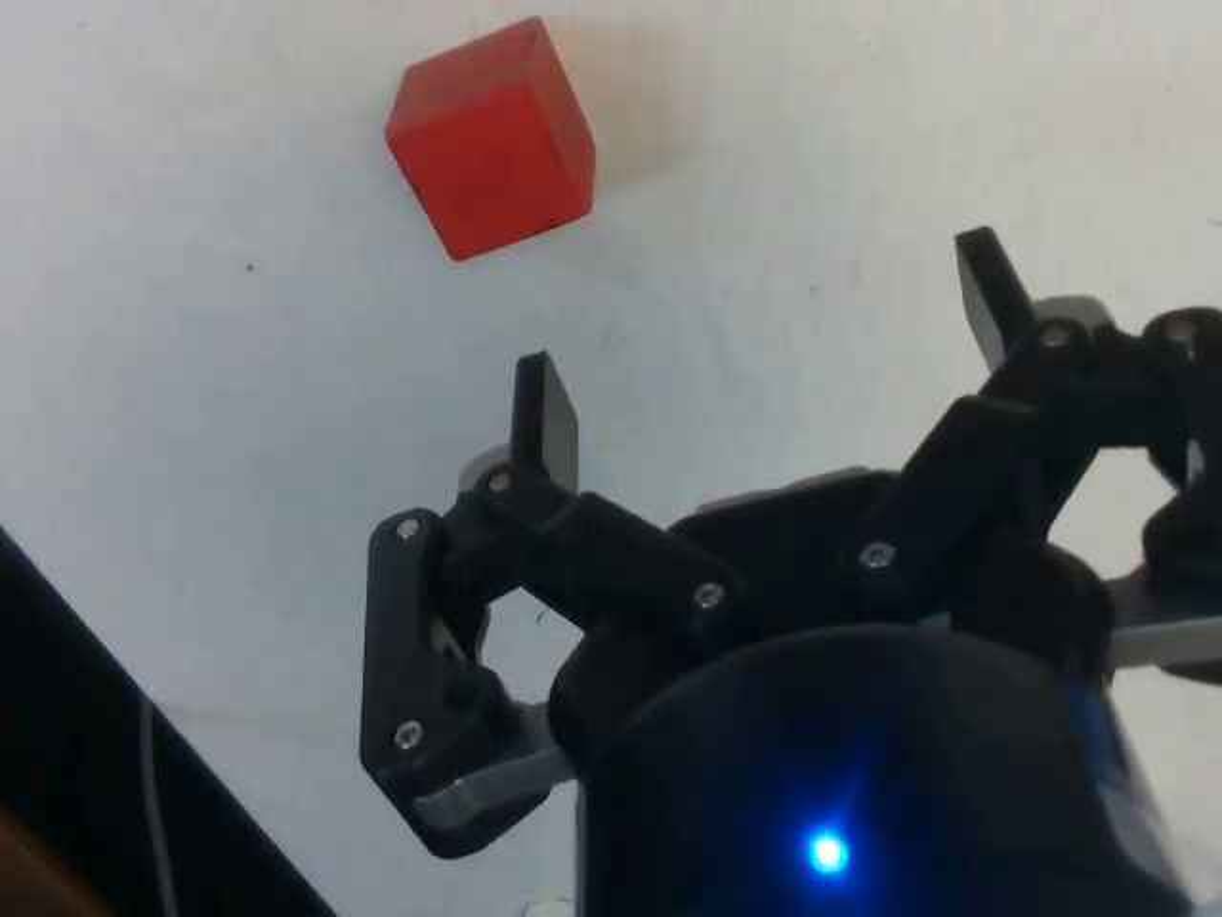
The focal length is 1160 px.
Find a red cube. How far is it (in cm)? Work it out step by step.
Position in the image: (491, 138)
Edges: (452, 48), (530, 237)
Span in pixels = sqrt((530 - 452)^2 + (237 - 48)^2) = 204 px
Physical span ≈ 6.7 cm
Distance = focal length * physical span / span in pixels = 1160 * 6.7 / 204 = 38.1 cm
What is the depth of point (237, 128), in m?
0.408
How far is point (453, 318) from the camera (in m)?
0.459
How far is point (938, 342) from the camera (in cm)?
46.1
